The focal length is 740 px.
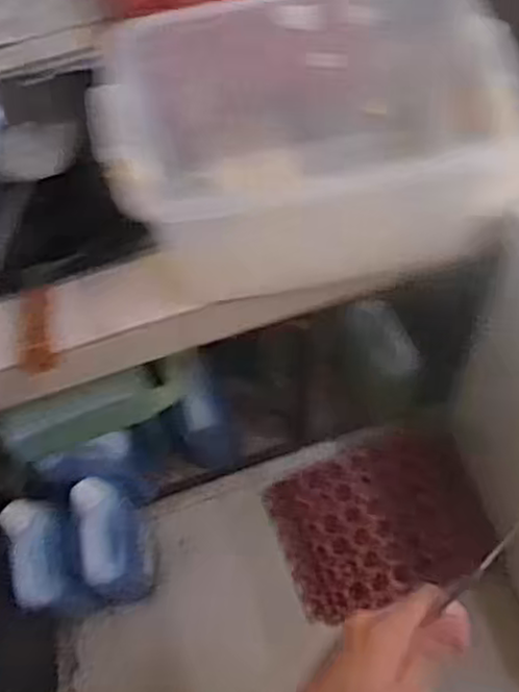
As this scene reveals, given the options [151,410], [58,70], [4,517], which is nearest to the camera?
[58,70]

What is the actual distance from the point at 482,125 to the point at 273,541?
1.140 metres

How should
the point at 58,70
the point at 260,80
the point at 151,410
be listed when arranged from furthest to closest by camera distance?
the point at 151,410, the point at 58,70, the point at 260,80

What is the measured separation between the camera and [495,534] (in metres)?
1.469

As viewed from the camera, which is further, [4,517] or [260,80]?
[4,517]

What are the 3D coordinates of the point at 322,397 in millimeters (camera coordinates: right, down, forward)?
(152, 122, 1747)

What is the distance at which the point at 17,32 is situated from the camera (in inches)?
46.26

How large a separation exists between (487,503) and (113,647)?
83.2 cm

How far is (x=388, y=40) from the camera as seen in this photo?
886mm

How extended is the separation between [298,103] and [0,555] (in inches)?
37.52

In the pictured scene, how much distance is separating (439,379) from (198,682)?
2.802 ft

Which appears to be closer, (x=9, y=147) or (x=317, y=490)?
(x=9, y=147)

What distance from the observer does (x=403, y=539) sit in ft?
4.882

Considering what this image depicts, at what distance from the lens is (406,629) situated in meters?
0.452

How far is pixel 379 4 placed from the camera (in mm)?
870

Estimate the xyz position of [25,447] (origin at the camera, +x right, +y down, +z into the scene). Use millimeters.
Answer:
(-412, 181, 1349)

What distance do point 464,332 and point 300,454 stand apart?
50.8 cm

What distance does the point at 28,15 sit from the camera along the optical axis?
1.160 metres

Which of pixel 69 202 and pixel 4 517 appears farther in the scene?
pixel 4 517

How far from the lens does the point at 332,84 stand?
0.912 meters

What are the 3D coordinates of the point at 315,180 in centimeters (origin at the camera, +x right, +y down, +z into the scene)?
(7.3, -21.2, 95.5)

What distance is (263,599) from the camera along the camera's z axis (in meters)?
1.730

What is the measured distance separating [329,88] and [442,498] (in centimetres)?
91.0
